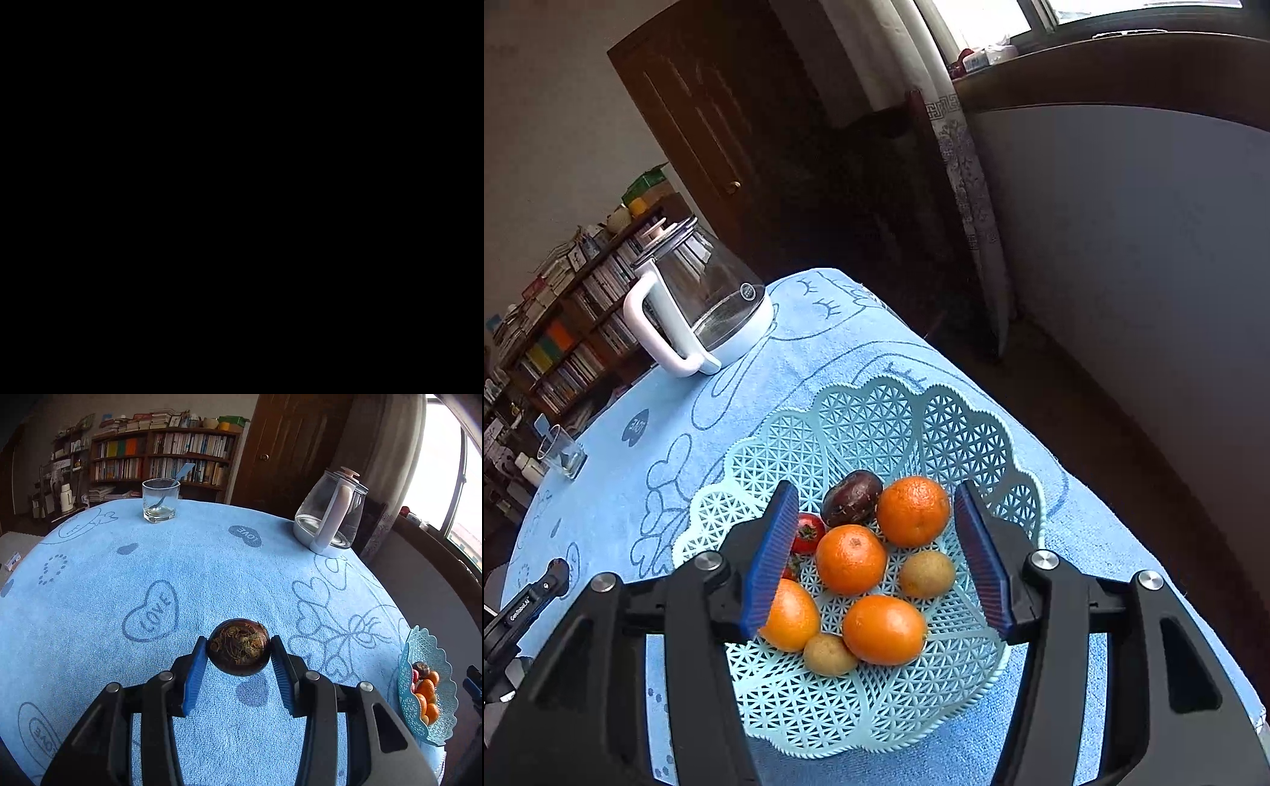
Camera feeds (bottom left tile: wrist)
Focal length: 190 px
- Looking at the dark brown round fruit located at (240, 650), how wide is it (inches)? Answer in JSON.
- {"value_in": 1.6}
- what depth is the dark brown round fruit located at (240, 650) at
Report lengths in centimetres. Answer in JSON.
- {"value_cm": 10.6}
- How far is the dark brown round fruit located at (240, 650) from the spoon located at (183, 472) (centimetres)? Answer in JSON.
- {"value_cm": 29.1}
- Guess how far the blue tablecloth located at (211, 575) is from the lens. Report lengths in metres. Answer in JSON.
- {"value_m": 0.237}
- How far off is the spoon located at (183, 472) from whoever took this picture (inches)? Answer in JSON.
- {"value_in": 9.9}
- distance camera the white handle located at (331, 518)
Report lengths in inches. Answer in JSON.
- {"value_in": 10.9}
